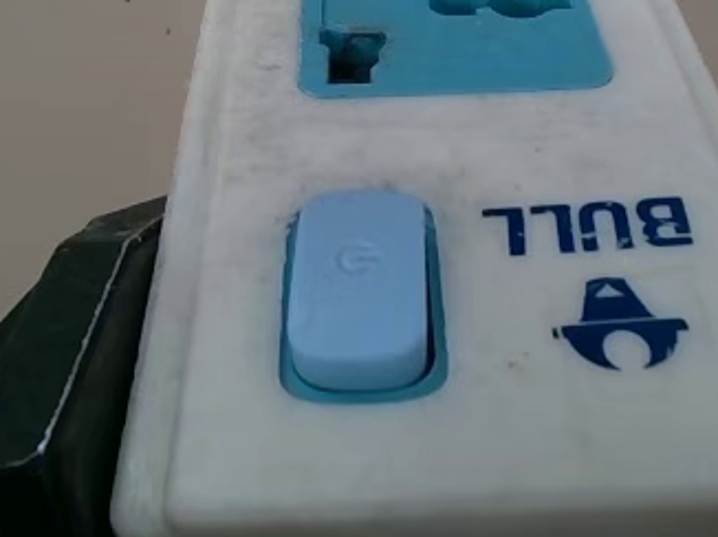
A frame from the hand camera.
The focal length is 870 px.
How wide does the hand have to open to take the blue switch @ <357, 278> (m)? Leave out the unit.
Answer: 0.011
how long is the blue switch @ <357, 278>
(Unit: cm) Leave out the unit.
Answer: 1.6
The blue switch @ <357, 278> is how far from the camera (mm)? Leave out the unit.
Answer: 66
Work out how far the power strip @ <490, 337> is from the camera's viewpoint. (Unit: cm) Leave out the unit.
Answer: 6.7
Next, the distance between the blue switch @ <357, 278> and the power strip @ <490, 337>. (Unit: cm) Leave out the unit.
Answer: 1.1
